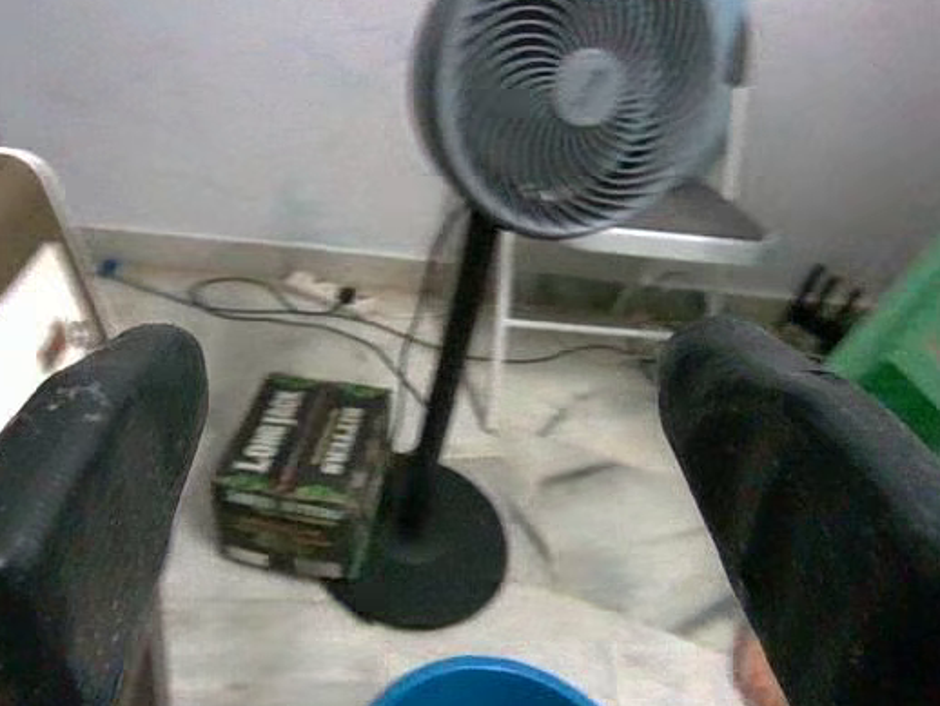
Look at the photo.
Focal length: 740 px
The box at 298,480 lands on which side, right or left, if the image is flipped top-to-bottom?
left
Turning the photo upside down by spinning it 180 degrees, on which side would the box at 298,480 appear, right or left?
right
